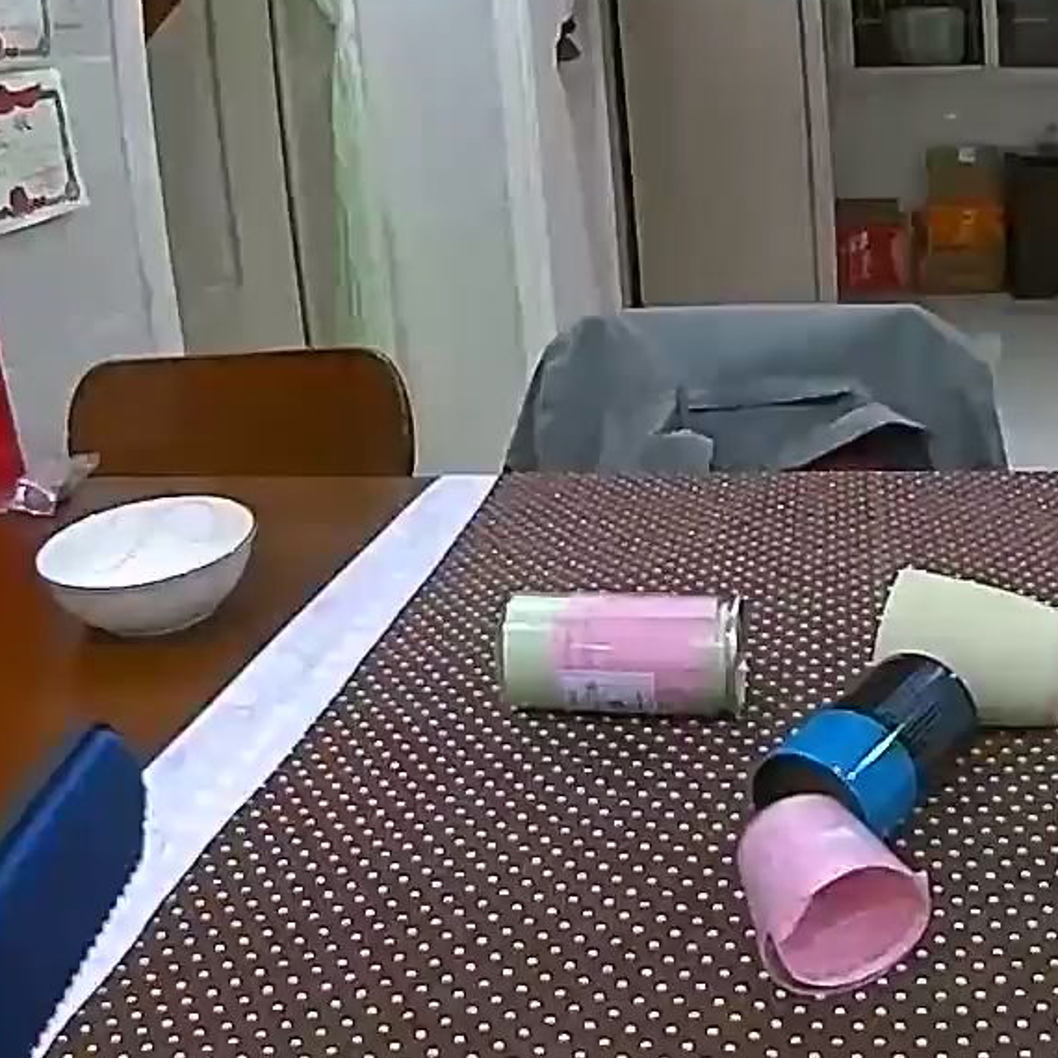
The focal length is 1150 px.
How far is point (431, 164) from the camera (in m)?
2.568
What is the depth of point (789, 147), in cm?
395.9
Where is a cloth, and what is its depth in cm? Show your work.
Location: (667, 385)
Edge pixels: (530, 392), (992, 386)
Size in the image = sqrt((992 - 530)^2 + (392 - 386)^2) = 462 px
Physical size ≈ 49.5 cm
Depth = focal length * physical size / size in the image = 1150 * 49.5 / 462 = 123.2 cm
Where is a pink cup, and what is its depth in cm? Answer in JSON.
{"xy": [832, 895], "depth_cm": 42.5}
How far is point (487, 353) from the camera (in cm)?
269.6
